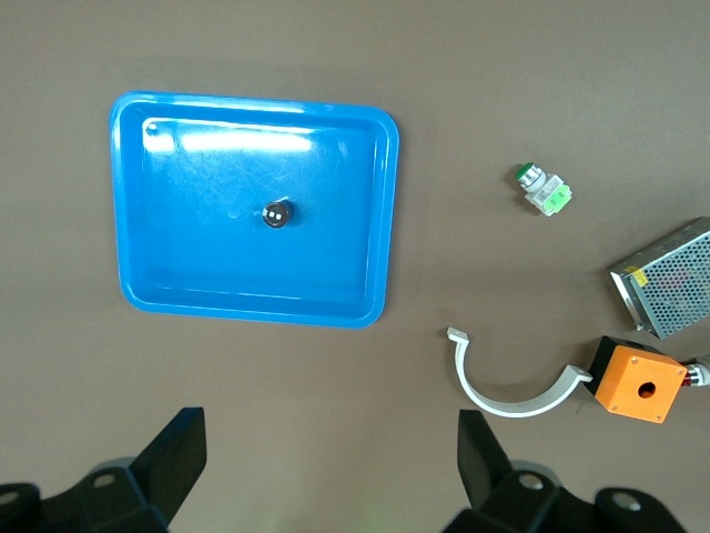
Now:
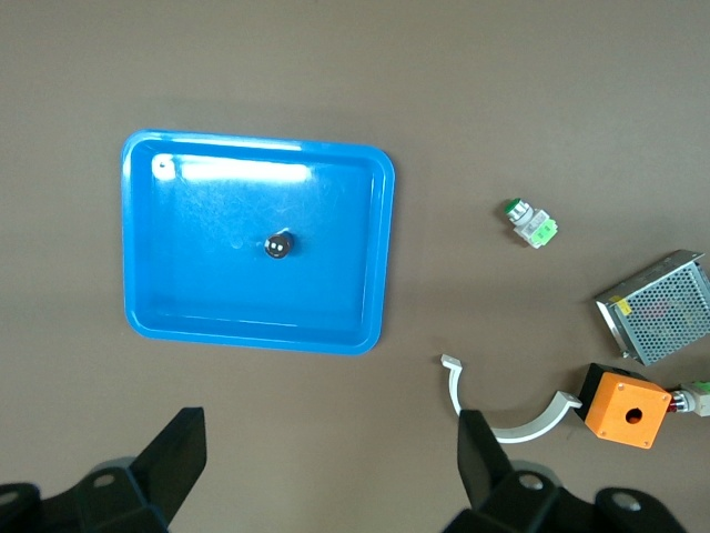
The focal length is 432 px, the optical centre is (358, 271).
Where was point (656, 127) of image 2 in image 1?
[682, 83]
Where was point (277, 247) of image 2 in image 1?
[276, 216]
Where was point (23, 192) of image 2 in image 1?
[9, 160]
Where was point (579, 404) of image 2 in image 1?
[590, 378]
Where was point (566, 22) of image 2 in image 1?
out of view
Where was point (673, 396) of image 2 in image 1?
[688, 370]
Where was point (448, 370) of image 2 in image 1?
[455, 343]
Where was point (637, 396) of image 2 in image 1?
[651, 370]
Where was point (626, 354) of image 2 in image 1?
[640, 327]
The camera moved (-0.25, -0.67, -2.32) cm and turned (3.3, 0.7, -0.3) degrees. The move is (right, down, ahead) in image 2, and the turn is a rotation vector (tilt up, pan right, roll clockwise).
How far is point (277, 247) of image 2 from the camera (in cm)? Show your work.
In image 1: (276, 216)
Lens distortion: small
Corrected for the turn = (276, 216) rotated by (-3.3, -0.7, 0.3) degrees = (271, 241)
Parallax in x = 271 - 277 = -6 px, too small to triangulate
Estimated depth ≈ 51.8 cm
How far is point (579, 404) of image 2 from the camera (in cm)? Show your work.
In image 1: (590, 378)
Lens distortion: small
Corrected for the turn = (590, 378) rotated by (-3.3, -0.7, 0.3) degrees = (586, 405)
Parallax in x = 586 - 579 = 7 px, too small to triangulate
Estimated depth ≈ 57.2 cm
